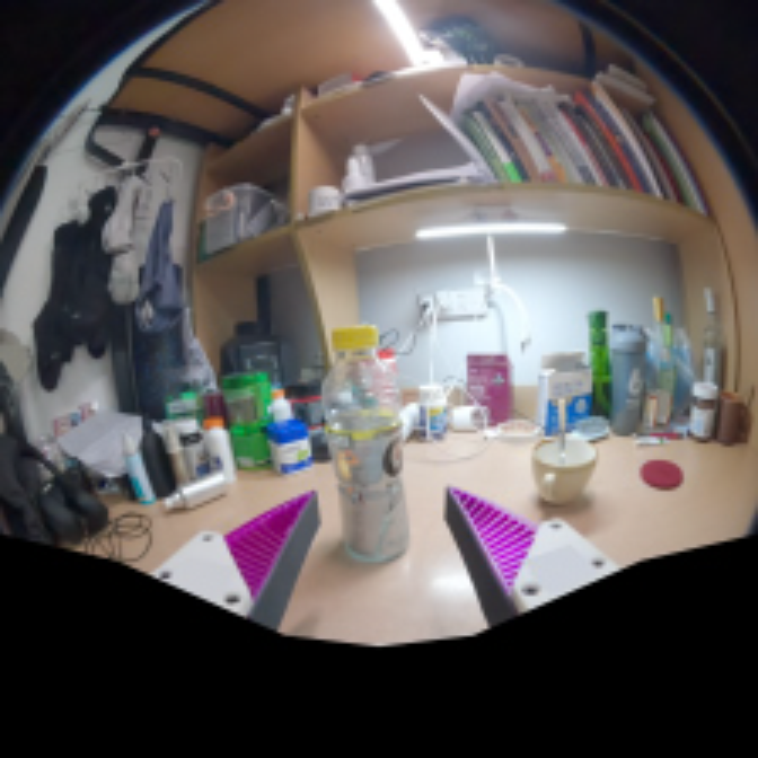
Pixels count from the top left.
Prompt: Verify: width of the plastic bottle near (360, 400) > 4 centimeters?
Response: Yes

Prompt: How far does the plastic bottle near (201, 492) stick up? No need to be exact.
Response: 4 centimeters

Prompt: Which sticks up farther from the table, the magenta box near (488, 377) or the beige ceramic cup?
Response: The magenta box

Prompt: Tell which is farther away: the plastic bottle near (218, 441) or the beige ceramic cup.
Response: The plastic bottle

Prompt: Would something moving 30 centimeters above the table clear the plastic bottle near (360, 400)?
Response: Yes

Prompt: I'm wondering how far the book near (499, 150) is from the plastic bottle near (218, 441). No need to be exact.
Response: 75 centimeters

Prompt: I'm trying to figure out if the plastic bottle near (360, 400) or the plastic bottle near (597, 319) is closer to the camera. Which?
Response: The plastic bottle near (360, 400)

